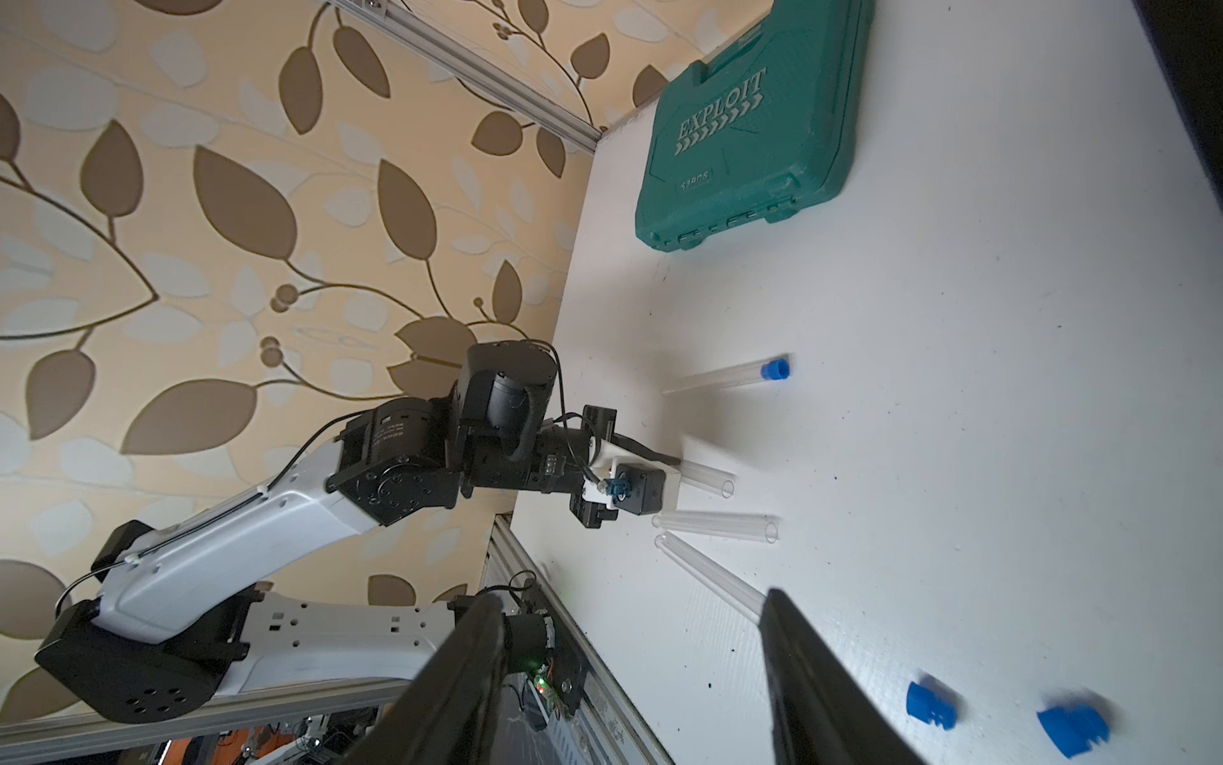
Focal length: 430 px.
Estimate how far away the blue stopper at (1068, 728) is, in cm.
18.3
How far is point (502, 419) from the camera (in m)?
0.341
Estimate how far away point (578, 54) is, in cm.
60.9
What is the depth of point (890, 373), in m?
0.293
